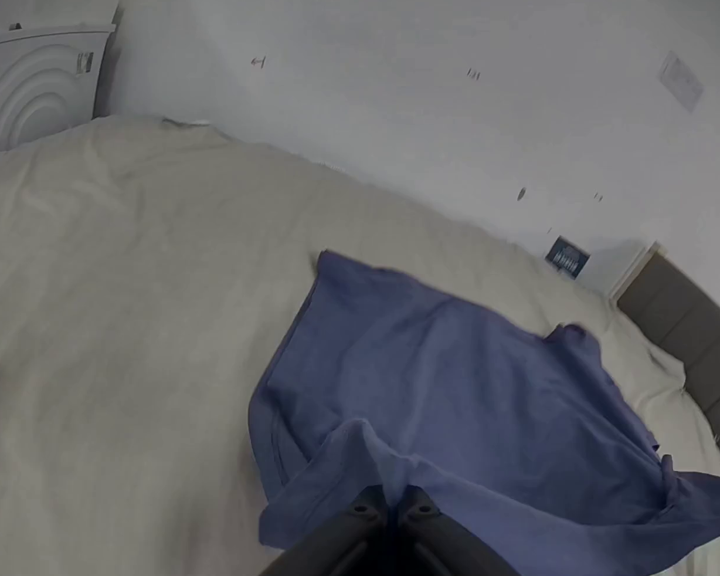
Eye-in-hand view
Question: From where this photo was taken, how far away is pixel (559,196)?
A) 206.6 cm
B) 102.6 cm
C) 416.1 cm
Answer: B

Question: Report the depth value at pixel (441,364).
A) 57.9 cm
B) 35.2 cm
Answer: B

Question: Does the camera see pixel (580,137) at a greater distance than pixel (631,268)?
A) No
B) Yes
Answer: A

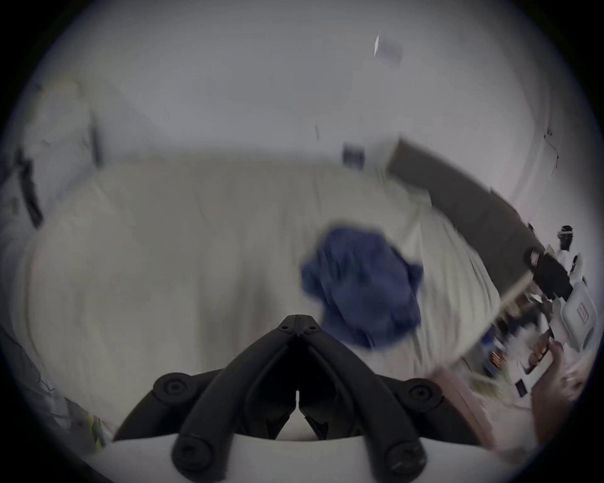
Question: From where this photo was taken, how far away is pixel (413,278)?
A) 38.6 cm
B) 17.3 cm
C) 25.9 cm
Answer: A

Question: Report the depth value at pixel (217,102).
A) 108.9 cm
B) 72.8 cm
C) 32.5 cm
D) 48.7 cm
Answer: B

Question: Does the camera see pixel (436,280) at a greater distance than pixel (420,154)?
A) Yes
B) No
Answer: B

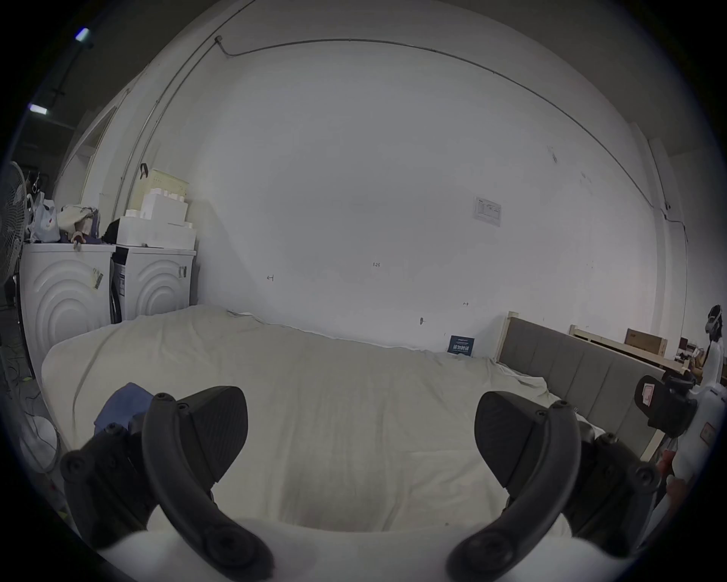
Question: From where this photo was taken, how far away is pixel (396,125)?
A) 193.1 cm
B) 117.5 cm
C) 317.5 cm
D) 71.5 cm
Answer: B

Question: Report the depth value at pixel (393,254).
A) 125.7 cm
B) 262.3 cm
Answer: A

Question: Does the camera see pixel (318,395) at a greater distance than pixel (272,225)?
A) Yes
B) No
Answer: B

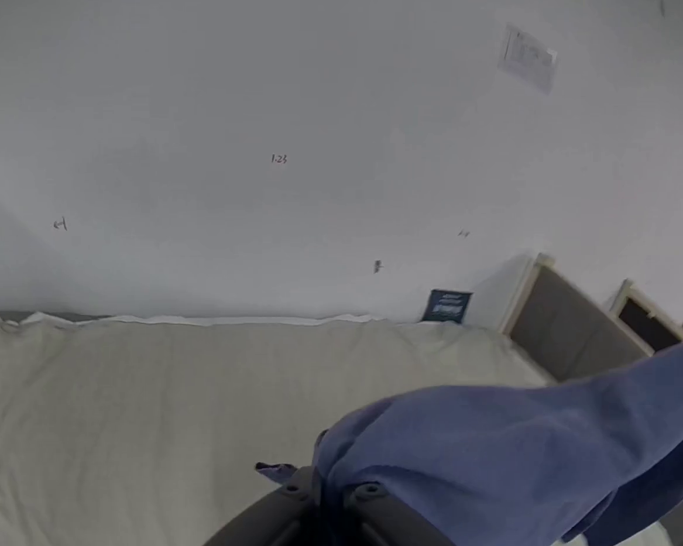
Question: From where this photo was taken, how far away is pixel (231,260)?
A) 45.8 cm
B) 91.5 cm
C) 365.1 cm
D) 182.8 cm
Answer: B

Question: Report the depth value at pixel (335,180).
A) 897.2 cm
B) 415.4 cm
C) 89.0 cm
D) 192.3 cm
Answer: C

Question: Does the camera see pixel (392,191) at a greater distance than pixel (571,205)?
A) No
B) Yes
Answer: A

